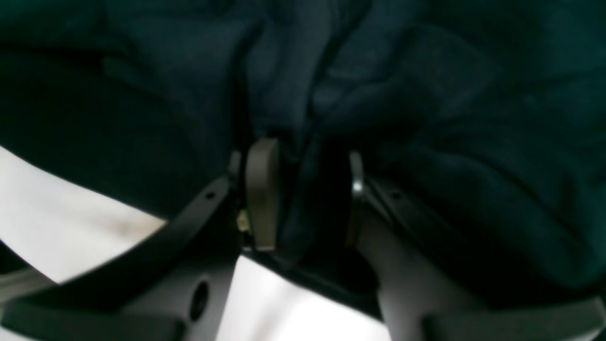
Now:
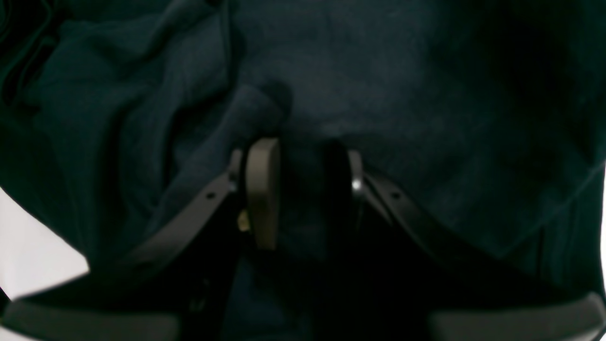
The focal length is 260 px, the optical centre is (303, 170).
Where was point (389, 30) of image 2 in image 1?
out of view
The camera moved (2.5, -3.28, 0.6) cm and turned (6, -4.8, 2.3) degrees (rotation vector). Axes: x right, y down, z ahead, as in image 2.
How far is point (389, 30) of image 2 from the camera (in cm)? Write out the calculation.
In image 1: out of view, so can't triangulate
Depth by eye ≈ 11.6 cm
